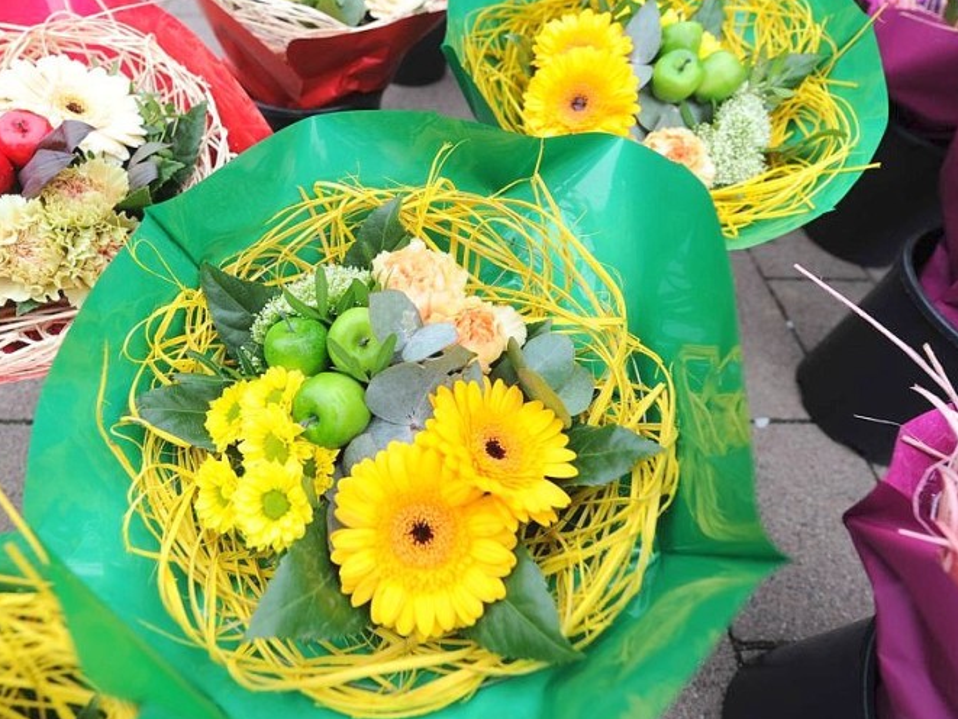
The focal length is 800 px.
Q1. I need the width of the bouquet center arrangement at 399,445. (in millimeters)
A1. 283 millimetres

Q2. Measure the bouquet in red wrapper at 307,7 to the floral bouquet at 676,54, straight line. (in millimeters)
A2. 315 millimetres

